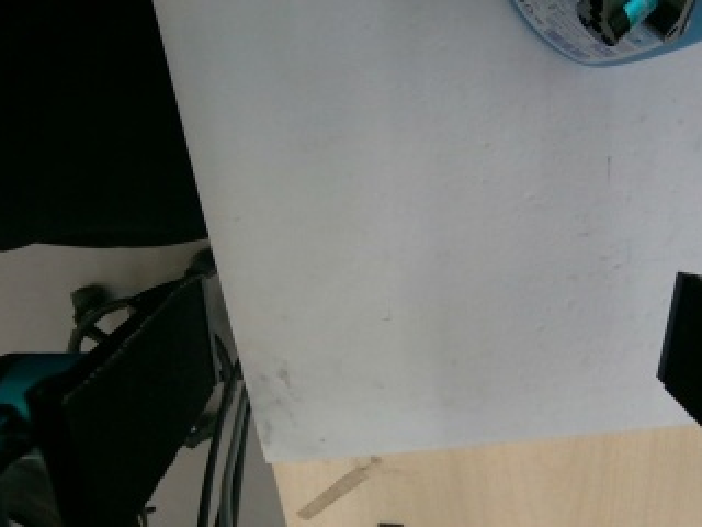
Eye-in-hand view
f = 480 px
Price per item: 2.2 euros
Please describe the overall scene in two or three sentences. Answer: The photograph looks down on a plain white surface, with a strip of light wood-coloured surface along the bottom. Part of a blue object with printed text and some small items is visible at the top right, while black gripper parts appear at the left and right edges. Dark cables and a large black area can be seen on the left side.
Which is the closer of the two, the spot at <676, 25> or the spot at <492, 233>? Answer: Looks like the spot at <676, 25>.
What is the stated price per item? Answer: The stated price per item is 2.2 euros.
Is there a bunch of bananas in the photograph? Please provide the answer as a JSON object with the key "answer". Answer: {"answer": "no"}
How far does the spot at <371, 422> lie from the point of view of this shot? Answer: 321 mm from the camera.
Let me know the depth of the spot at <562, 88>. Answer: I'd say 250 mm.
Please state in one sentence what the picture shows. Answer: The picture shows a mostly bare white surface viewed from above, with black gripper parts at the sides and part of a blue object in the upper right corner.
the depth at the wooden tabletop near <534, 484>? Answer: Close to 344 mm.
